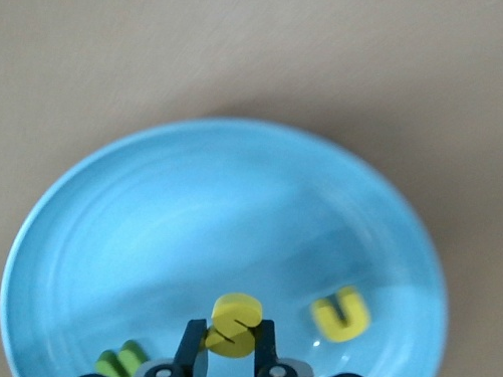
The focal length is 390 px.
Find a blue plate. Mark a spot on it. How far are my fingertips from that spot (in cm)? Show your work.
Where the fingertips would meet: pixel (229, 342), depth ~ 16.4 cm
Blue plate: pixel (183, 215), depth ~ 18.0 cm
Forward = object depth - fingertip depth = 18.0 - 16.4 = 1.6 cm
Right of the fingertips ~ -2.2 cm
Down from the fingertips ~ -5.3 cm
Straight-line distance = sqrt(forward**2 + right**2 + down**2) = sqrt(1.6**2 + (-2.2)**2 + (-5.3)**2) = 6.0 cm
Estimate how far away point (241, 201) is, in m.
0.178
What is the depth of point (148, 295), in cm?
19.0
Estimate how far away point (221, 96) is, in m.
0.171
